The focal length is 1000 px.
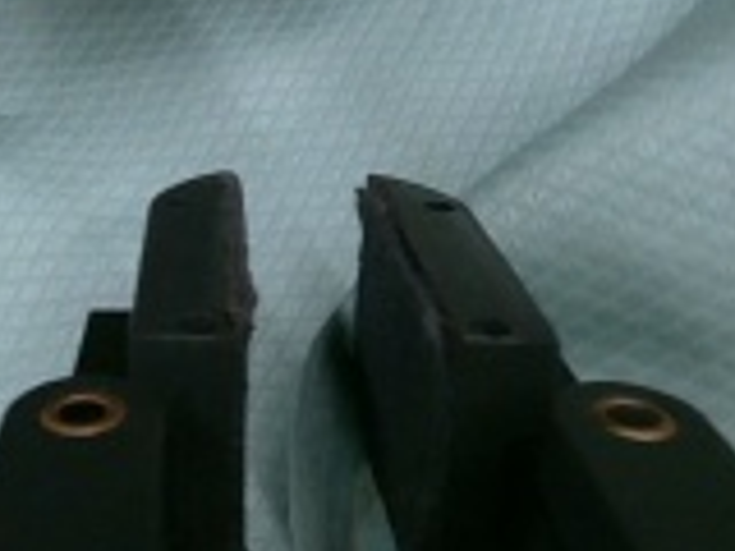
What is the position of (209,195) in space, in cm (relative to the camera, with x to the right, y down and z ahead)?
(-1.5, -0.8, 9.4)

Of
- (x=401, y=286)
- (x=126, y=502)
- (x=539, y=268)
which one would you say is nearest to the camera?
(x=126, y=502)

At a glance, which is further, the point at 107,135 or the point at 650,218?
the point at 107,135

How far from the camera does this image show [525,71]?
5.80 inches

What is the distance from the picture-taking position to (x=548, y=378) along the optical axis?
7.6 cm

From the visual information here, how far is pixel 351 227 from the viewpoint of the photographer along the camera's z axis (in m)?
0.14

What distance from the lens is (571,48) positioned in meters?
0.15

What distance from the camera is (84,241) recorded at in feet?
0.43

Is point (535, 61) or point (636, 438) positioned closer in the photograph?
point (636, 438)

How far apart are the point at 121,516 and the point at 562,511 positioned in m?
0.03

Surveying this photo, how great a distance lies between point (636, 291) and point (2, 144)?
0.285 ft

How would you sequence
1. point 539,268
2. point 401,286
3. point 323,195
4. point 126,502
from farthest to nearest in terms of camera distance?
1. point 323,195
2. point 539,268
3. point 401,286
4. point 126,502

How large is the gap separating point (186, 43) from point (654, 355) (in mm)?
79

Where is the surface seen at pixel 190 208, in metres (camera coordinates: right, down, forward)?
(-0.017, -0.006, 0.092)

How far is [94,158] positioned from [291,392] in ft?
0.16

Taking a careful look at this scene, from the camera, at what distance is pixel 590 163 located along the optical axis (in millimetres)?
107

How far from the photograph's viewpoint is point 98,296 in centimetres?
12.9

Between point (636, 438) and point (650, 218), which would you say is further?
point (650, 218)

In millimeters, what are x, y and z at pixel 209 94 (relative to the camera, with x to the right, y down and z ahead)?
(-23, -26, 142)

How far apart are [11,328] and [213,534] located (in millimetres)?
64

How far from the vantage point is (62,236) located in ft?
0.43

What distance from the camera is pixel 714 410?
0.11 metres
